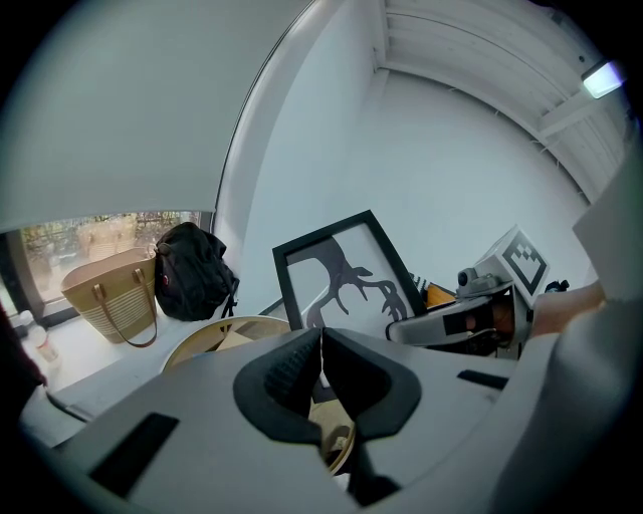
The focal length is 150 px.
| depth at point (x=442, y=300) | 1173 mm |
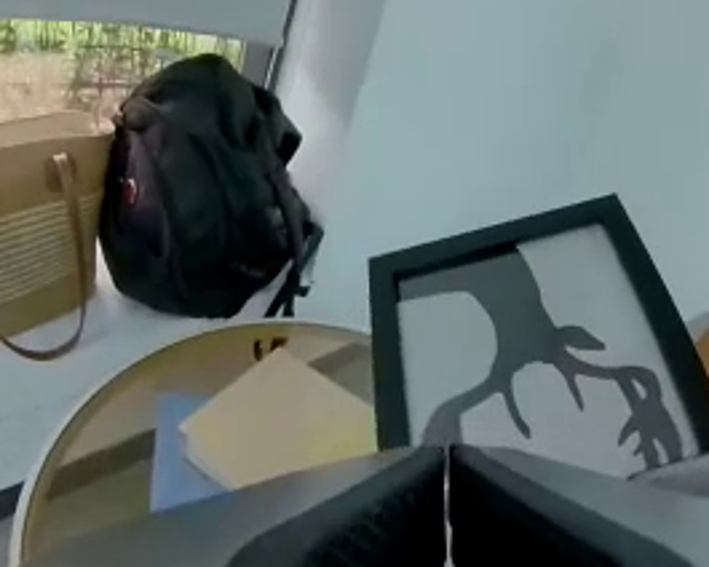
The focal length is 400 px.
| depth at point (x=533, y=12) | 781 mm |
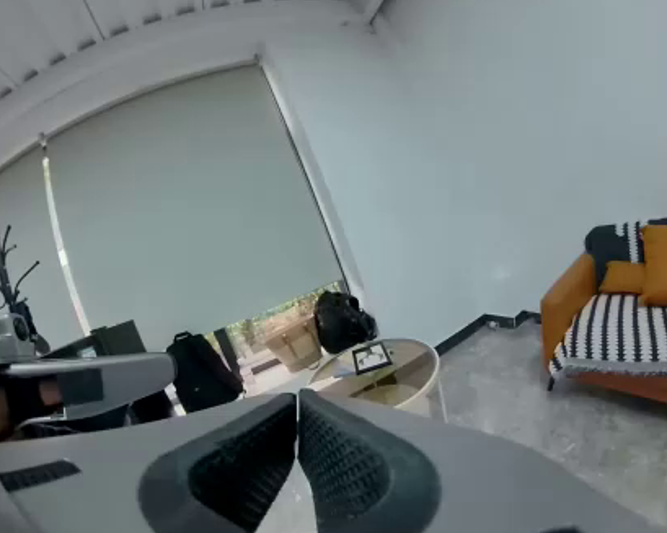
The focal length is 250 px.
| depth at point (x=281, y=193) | 1661 mm |
